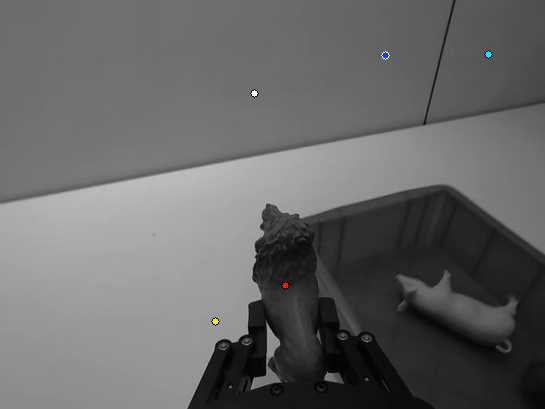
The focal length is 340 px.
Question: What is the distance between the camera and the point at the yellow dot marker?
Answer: 294 mm.

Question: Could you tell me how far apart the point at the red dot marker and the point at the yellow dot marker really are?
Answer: 153 mm.

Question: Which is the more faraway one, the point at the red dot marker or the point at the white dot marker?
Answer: The point at the white dot marker.

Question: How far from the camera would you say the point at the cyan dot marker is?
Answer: 589 mm.

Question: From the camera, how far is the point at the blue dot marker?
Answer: 521 mm.

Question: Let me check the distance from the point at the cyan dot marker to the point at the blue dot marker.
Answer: 221 mm.

